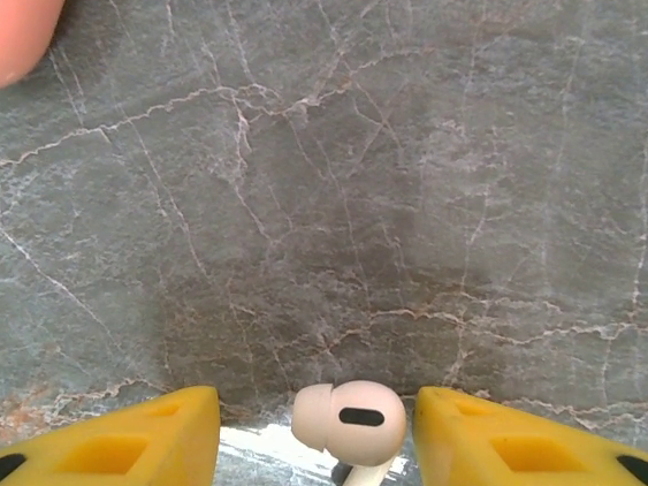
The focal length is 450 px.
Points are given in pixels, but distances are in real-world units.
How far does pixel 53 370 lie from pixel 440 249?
3.37 inches

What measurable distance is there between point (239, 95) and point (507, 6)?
0.163ft

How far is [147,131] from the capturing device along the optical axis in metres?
0.09

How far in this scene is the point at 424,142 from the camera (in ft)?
0.27

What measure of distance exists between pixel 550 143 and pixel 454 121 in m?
0.02

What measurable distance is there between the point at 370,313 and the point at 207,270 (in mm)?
34

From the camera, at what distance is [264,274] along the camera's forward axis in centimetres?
8.9

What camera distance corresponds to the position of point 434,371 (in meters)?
0.09

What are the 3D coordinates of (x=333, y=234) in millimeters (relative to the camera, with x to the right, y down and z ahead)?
(2, -2, 87)

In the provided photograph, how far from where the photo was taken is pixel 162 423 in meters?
0.07

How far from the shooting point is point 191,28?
0.08m

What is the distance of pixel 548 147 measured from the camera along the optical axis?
3.23 inches

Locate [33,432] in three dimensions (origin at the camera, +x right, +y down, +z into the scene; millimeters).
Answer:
(-65, 42, 99)

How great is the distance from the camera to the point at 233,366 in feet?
0.31

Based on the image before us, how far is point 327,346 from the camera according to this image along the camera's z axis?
0.301 feet

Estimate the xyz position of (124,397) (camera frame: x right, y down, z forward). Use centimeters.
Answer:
(-4.3, 3.3, 9.6)

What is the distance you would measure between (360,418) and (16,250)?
0.252 feet

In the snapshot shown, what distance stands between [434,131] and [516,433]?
52 mm
